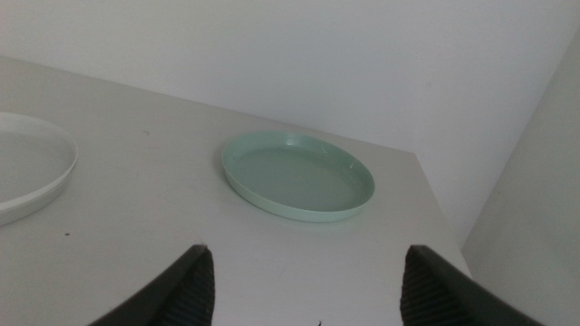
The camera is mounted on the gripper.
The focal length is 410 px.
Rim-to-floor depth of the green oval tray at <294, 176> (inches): 0.6
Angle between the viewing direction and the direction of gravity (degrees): 63
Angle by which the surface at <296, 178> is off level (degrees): 0
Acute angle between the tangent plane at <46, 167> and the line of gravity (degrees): 89
